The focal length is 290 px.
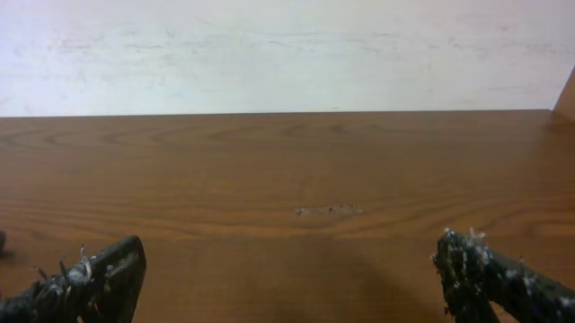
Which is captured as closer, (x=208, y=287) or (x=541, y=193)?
(x=208, y=287)

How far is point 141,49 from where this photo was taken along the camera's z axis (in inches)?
21.18

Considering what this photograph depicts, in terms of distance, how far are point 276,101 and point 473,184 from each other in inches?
14.42

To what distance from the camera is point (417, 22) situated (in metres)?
0.508

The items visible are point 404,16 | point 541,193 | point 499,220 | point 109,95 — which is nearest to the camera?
point 499,220

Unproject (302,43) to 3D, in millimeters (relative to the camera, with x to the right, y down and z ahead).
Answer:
(32, -212, 527)

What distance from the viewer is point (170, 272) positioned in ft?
0.928

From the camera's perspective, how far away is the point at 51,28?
52.2cm

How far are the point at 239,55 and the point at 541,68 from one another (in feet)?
1.872

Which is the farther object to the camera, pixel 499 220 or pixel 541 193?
pixel 541 193

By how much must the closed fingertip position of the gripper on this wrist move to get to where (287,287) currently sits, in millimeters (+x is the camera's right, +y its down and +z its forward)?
(3, 82, 172)

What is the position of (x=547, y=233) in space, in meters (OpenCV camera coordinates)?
(0.284, 0.080, 0.312)

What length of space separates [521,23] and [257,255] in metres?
0.597

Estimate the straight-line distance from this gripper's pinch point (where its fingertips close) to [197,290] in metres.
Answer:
0.208

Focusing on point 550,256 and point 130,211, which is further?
point 130,211

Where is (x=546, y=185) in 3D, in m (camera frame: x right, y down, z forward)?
(0.348, 0.033, 0.383)

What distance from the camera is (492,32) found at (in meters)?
0.517

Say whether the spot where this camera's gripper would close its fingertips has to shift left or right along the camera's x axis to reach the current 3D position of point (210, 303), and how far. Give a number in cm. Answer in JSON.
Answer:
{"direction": "left", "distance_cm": 6.5}

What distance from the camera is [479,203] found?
0.357 m

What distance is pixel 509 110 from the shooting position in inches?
23.06

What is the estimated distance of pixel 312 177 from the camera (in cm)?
40.9

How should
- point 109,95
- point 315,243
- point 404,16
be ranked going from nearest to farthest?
point 315,243
point 404,16
point 109,95

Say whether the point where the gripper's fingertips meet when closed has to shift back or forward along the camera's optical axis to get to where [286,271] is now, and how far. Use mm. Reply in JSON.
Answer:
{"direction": "forward", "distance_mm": 187}

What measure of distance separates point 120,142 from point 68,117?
20.0cm

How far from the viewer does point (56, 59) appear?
0.550m

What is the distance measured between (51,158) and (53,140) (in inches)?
2.95
